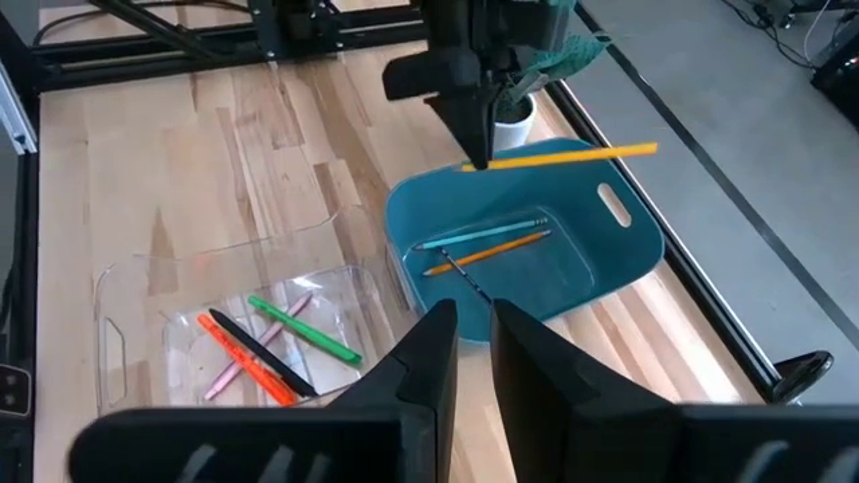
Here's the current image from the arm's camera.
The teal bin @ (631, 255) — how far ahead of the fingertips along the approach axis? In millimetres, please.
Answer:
Close to 364 millimetres.
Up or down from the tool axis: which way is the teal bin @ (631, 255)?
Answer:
Move the gripper down.
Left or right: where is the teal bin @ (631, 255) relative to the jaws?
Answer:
Right, that's it.
